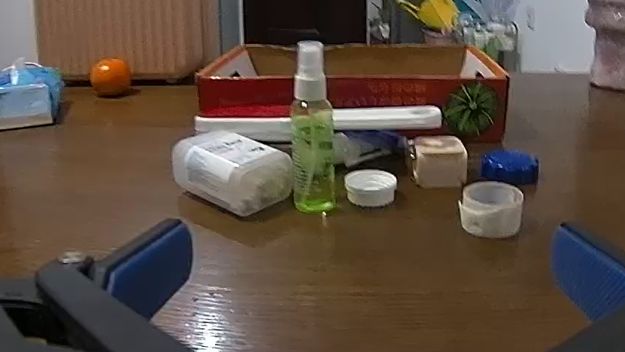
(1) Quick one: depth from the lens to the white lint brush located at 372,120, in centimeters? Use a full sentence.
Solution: Seen from the camera, the white lint brush located at 372,120 lies at a depth of 47.6cm.
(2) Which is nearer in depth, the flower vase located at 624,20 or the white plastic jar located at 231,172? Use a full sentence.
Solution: The flower vase located at 624,20 and the white plastic jar located at 231,172 differ in depth, and the closer of them is the white plastic jar.
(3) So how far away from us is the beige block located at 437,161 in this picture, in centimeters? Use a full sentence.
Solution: The beige block located at 437,161 appears at a camera distance of 45.9cm.
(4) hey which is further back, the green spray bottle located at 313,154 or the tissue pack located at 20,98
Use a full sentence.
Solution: Of the green spray bottle located at 313,154 and the tissue pack located at 20,98, the camera is farther from the tissue pack.
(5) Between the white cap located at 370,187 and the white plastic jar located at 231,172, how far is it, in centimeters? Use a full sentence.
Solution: The white cap located at 370,187 lies at a distance from the white plastic jar located at 231,172 of about 10.9cm.
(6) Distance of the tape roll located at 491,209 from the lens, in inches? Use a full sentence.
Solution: The camera sees the tape roll located at 491,209 at a depth of 14.6in.
